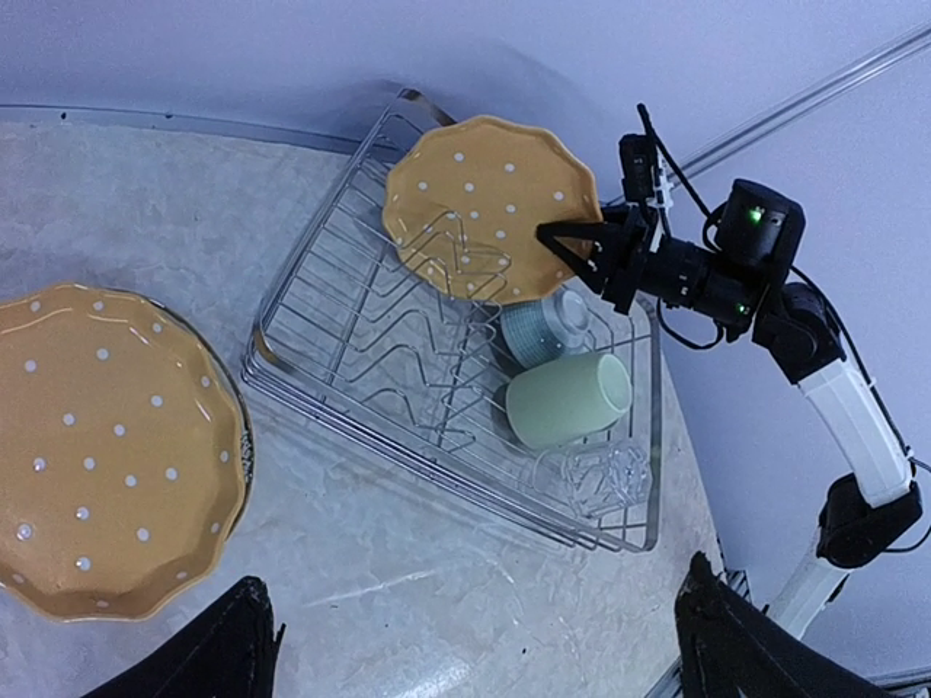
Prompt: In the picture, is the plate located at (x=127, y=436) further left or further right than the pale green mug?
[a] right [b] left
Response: [b]

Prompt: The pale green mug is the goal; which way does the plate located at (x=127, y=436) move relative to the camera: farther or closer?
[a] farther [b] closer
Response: [a]

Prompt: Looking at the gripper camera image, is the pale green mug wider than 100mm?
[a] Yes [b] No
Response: [b]

